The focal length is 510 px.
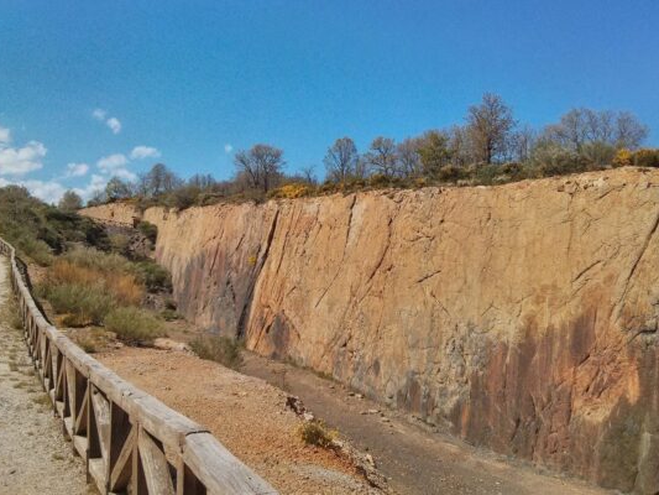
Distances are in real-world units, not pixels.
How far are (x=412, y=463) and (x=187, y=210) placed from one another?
111 feet

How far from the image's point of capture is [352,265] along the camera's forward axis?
2303 cm

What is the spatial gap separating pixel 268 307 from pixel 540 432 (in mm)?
16759

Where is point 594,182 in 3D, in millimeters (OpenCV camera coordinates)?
(7819, -1918, 14960)

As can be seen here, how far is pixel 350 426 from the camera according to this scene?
661 inches

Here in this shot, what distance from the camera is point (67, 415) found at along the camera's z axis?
285 inches

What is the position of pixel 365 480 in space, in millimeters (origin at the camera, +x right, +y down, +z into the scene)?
(636, 4121, 9029)

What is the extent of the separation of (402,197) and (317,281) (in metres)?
6.23

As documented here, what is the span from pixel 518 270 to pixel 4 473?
14158 mm

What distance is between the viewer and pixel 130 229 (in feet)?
170

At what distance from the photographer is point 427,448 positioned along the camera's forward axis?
50.0 ft

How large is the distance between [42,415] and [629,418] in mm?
12582

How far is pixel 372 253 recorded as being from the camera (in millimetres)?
22094

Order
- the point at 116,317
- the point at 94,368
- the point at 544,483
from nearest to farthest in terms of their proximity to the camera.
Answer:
the point at 94,368, the point at 544,483, the point at 116,317

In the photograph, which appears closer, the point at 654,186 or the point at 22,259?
the point at 654,186

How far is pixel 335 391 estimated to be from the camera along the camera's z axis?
20343 mm

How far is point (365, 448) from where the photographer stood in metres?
15.0

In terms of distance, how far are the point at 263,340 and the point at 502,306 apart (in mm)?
14578

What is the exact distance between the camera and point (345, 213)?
24.7m

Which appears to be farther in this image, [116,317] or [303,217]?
[303,217]

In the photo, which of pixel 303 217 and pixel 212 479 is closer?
pixel 212 479

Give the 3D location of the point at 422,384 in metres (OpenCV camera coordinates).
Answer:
(3.23, 4.75, 17.71)

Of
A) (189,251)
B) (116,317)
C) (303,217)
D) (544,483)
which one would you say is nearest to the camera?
(544,483)
